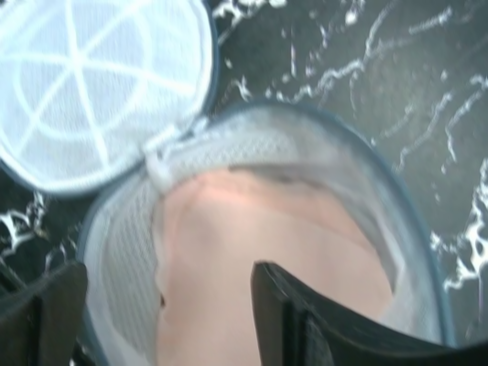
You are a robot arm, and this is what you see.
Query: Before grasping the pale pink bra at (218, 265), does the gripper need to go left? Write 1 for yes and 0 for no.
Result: 0
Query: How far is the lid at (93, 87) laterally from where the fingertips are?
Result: Left by 0.050 m
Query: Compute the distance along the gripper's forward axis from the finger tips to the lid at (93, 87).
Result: Roughly 0.145 m
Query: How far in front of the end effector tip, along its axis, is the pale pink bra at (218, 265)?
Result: Roughly 0.052 m
